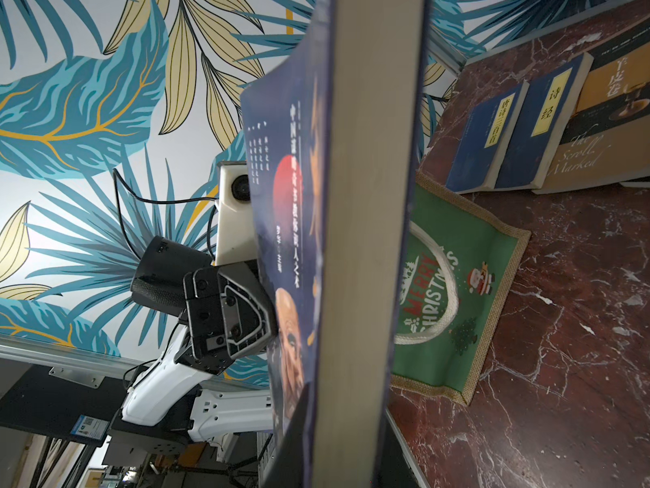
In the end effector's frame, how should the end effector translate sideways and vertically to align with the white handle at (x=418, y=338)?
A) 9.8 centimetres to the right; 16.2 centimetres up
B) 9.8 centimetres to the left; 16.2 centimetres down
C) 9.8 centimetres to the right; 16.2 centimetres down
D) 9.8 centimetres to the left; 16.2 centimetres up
C
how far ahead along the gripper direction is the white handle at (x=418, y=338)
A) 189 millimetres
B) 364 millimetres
A
